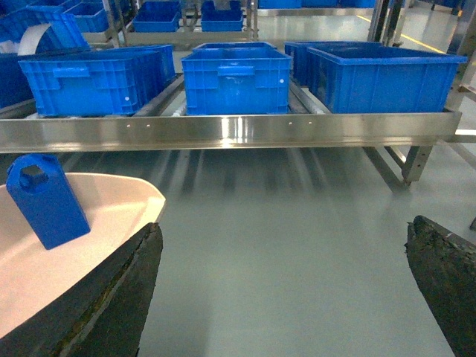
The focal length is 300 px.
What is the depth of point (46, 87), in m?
0.929
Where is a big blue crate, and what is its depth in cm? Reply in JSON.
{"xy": [230, 81], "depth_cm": 90.8}
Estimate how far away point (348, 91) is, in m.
0.911
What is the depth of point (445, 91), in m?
0.916
